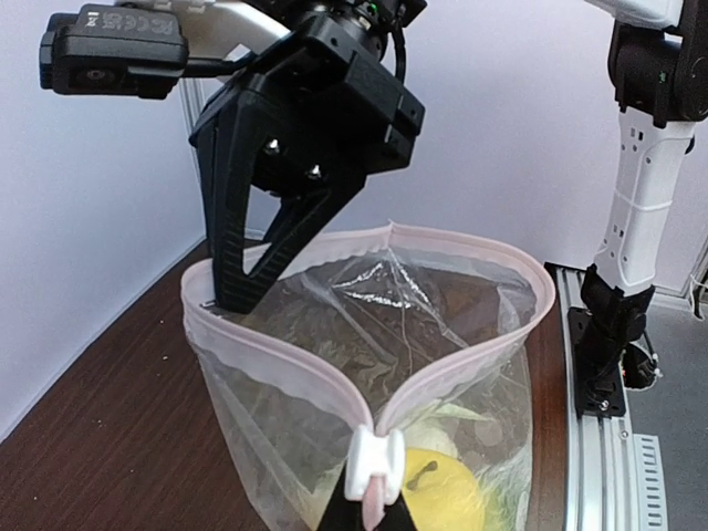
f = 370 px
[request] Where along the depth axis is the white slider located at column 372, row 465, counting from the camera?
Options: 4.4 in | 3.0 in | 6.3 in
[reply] 3.0 in
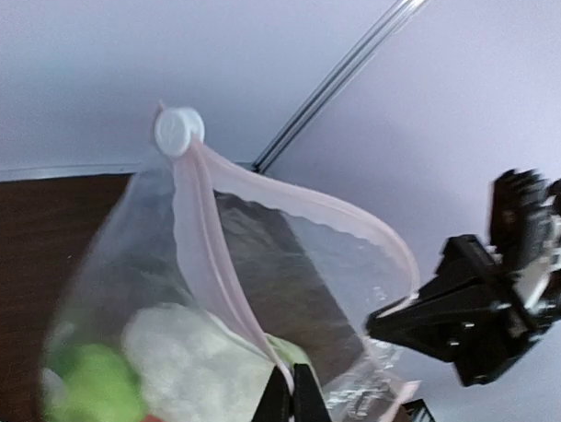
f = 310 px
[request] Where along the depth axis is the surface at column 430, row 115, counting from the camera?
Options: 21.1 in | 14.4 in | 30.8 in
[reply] 21.1 in
